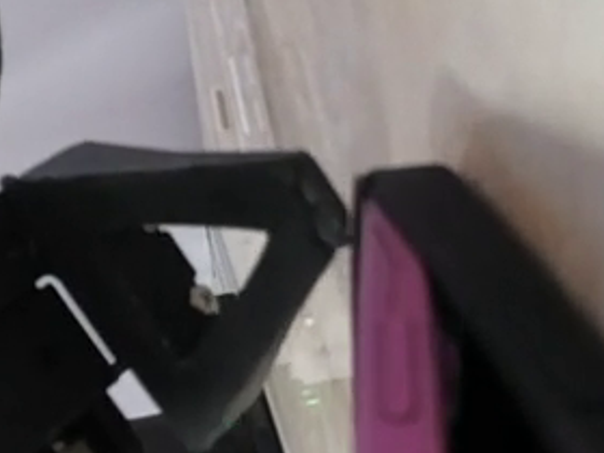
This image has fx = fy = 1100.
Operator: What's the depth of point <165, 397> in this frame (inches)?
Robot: 8.9 inches
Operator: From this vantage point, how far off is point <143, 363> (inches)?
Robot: 8.9 inches
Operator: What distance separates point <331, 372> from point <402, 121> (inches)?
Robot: 5.0 inches
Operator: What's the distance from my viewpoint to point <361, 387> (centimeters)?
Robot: 9.5 centimeters
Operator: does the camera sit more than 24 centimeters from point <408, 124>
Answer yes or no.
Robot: no
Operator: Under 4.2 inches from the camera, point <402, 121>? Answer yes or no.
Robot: no
